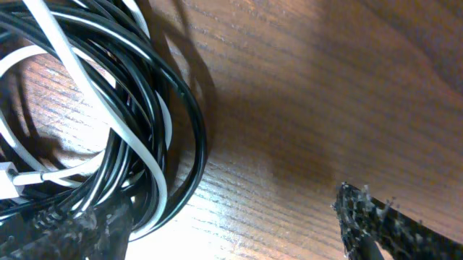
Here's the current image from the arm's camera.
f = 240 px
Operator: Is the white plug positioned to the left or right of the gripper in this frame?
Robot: left
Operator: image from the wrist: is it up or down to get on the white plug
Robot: up
